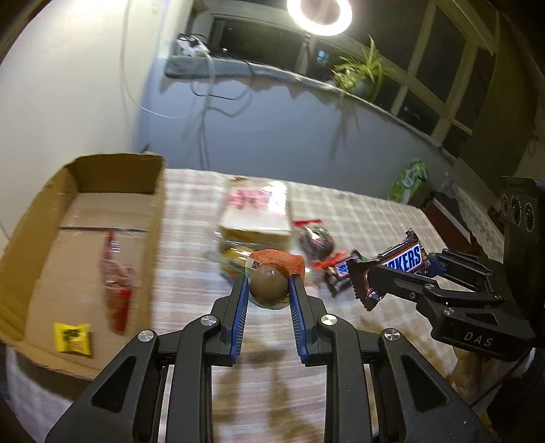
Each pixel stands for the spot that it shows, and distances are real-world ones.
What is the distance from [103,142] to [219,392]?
496 millimetres

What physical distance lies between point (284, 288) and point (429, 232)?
49.7 centimetres

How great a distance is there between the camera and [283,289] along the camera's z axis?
11.5 cm

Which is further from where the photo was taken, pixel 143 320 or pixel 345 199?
pixel 345 199

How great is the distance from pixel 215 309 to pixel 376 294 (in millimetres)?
113

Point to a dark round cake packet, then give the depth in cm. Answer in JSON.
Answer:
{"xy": [316, 238], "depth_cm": 25.2}

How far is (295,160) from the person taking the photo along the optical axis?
0.779 meters

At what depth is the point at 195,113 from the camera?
1.954 feet

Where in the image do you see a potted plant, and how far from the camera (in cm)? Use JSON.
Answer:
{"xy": [358, 75], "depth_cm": 54.8}

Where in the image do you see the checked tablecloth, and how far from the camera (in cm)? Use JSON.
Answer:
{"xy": [358, 211], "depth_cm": 37.8}

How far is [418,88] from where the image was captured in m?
1.153

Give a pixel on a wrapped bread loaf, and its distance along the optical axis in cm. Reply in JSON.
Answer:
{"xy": [255, 211], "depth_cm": 24.1}

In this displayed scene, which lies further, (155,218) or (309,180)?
(309,180)

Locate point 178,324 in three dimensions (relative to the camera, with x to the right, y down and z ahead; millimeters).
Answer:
(-80, 87, 160)

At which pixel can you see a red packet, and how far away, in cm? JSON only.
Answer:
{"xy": [115, 286], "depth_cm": 12.3}

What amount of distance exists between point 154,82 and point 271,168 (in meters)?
0.541

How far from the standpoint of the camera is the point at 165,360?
62 millimetres

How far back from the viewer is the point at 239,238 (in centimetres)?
21.9

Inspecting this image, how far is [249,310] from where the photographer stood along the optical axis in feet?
0.626

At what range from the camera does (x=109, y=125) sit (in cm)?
33.0

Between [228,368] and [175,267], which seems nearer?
[228,368]

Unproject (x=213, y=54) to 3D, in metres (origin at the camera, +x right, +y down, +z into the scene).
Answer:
(-0.180, -0.566, 0.495)

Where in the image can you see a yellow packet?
[73, 337]
